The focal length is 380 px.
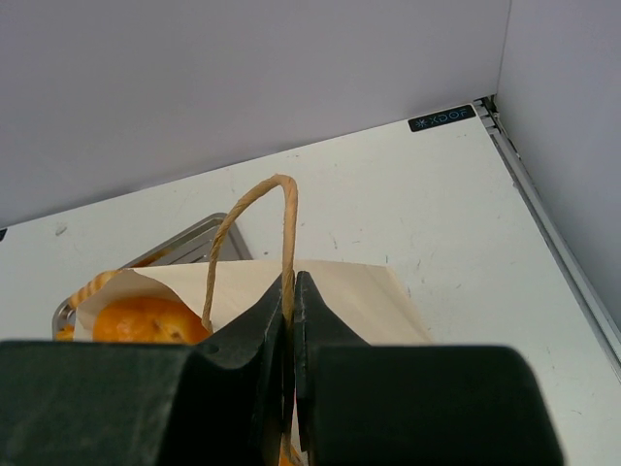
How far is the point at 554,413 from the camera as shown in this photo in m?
0.399

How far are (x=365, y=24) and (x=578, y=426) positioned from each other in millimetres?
563

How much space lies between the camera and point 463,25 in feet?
1.832

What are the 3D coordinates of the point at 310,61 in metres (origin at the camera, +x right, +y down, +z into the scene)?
(0.000, -0.273, 0.583)

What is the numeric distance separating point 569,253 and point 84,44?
2.402 ft

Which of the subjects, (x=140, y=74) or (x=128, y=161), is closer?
(x=140, y=74)

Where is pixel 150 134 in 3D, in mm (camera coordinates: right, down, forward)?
(-282, -184, 666)

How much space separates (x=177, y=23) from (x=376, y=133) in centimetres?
36.1

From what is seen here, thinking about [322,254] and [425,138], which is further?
[425,138]

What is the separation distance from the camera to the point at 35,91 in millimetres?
584

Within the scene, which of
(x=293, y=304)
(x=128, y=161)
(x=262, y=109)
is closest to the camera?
(x=293, y=304)

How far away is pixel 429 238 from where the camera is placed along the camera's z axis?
1.794ft

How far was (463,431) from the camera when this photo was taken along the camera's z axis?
3.1cm

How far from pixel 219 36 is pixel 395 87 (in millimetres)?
289

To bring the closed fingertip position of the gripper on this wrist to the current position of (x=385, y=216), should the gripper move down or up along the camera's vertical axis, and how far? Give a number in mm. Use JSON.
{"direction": "up", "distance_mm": 52}

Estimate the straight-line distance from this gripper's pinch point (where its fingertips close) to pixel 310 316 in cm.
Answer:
5.3

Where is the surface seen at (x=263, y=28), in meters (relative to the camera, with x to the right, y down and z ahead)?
(-0.068, -0.299, 0.538)

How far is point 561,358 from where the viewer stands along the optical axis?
1.392ft

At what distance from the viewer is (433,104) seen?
665 millimetres

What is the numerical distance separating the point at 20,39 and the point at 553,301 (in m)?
0.783

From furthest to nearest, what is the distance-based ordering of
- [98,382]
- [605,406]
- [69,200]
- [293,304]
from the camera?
[69,200]
[605,406]
[293,304]
[98,382]

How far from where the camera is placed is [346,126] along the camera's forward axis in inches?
27.18

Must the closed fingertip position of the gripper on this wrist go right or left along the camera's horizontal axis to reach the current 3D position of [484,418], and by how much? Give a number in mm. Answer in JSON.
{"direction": "right", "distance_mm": 21}

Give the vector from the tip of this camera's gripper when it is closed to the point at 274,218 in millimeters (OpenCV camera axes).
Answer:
(-55, -50, 490)

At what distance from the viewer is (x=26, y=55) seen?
0.539 metres

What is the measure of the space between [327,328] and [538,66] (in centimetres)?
57.5

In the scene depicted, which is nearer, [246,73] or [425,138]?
[246,73]
